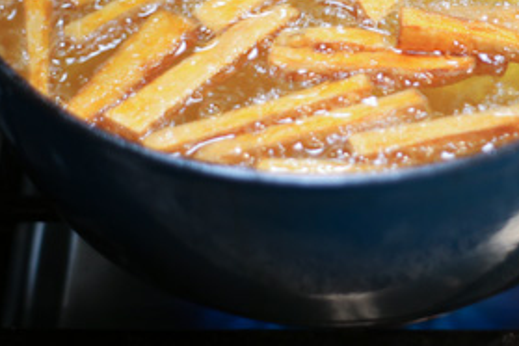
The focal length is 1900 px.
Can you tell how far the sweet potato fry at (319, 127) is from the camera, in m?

Around 0.632 metres

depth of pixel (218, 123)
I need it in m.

Around 0.631 metres

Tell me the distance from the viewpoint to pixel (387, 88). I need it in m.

Around 0.651 metres

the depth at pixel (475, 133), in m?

Around 0.628 metres

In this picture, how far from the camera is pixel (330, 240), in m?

Around 0.581 metres

